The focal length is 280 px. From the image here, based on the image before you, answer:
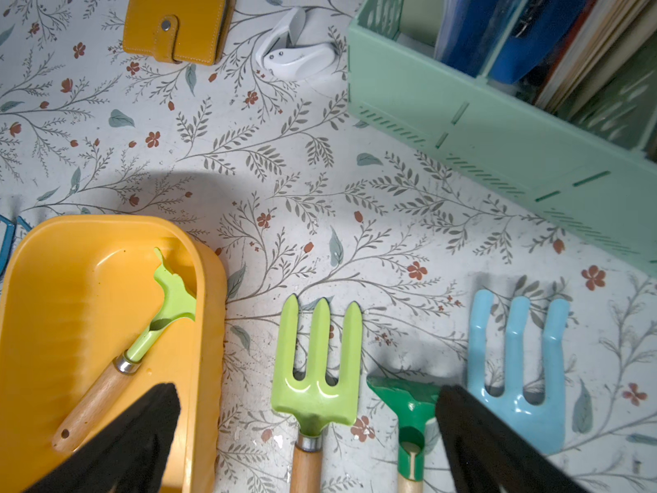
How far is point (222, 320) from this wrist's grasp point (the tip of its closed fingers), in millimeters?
162

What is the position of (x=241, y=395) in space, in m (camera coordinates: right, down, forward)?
(-0.077, 0.122, 0.241)

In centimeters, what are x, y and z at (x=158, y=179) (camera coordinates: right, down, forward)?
(-17.3, -6.3, 26.8)

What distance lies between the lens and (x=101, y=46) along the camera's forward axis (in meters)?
0.29

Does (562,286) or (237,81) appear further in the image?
(237,81)

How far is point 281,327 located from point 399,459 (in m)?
0.13

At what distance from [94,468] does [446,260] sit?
0.24m

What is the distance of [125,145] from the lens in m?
0.28

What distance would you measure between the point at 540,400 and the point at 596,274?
101mm

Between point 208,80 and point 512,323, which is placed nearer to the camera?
point 512,323

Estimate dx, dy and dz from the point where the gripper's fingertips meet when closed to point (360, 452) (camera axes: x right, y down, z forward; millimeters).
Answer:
(31, 107, 133)

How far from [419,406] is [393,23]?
29.1 cm

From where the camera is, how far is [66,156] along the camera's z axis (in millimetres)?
279

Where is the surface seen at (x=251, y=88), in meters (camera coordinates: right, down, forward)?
(-0.078, -0.147, 0.269)

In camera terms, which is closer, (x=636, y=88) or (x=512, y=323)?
(x=636, y=88)

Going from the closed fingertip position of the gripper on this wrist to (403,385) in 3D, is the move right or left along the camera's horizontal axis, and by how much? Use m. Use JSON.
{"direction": "right", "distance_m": 0.063}

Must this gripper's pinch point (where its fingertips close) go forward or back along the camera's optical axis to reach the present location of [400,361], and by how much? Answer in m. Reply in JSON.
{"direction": "forward", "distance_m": 0.138}

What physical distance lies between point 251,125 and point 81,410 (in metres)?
0.28

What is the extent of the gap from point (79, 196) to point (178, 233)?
0.604ft

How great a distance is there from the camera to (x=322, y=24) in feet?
0.88

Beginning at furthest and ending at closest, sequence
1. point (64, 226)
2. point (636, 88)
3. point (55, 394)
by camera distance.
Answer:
point (55, 394)
point (64, 226)
point (636, 88)

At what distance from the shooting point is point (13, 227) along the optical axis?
273 millimetres

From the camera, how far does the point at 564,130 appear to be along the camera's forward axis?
0.15 m

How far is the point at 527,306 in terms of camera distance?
8.40 inches

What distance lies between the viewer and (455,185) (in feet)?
0.80

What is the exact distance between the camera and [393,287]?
24.0 centimetres

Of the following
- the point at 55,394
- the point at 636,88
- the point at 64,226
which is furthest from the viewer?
the point at 55,394
